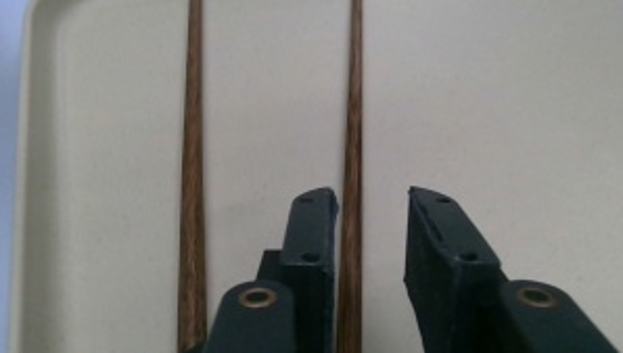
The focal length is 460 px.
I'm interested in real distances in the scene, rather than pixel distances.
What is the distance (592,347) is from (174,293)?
102 millimetres

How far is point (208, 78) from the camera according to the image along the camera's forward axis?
17.4cm

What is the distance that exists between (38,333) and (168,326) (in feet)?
0.10

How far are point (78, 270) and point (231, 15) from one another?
0.396ft

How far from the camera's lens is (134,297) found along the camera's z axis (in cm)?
12.3

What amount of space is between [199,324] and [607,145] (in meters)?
0.16

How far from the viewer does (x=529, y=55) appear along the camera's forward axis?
19.5 centimetres

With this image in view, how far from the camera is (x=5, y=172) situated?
0.483 feet

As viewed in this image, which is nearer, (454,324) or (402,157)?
(454,324)

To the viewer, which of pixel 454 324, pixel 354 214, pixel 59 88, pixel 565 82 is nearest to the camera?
pixel 454 324

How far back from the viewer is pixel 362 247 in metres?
0.14

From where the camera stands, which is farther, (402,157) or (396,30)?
(396,30)

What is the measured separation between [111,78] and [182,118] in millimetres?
34

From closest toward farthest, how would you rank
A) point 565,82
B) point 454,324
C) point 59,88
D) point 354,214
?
point 454,324, point 354,214, point 59,88, point 565,82

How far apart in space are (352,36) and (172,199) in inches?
4.06

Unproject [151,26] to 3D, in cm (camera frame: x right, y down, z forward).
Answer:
(-6.5, -6.1, 18.9)

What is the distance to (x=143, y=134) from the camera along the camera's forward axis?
15.6 centimetres

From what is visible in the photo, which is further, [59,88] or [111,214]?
[59,88]

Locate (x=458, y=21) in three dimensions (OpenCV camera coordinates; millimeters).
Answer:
(66, -69, 205)

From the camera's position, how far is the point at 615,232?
0.477 ft

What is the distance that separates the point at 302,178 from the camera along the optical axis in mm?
150

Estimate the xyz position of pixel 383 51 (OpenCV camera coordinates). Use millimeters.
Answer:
(30, -52, 190)

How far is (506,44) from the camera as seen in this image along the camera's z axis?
0.650 ft
